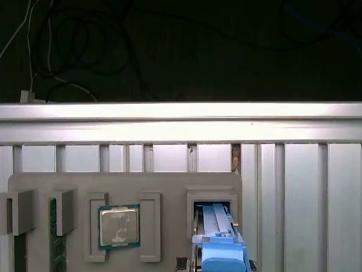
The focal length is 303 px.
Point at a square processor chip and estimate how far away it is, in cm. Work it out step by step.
Position in the image: (118, 226)
Opposite edges: (118, 205), (119, 247)
Size in the image = √((119 - 118)² + (247 - 205)²) = 42 px
Physical size ≈ 3.5 cm
Distance = focal length × physical size / size in the image = 303 × 3.5 / 42 = 25.2 cm
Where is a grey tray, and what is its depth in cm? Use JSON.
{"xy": [164, 185], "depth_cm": 26.7}
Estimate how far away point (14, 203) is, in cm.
24.3
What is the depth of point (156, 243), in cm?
25.7
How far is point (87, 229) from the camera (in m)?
0.257
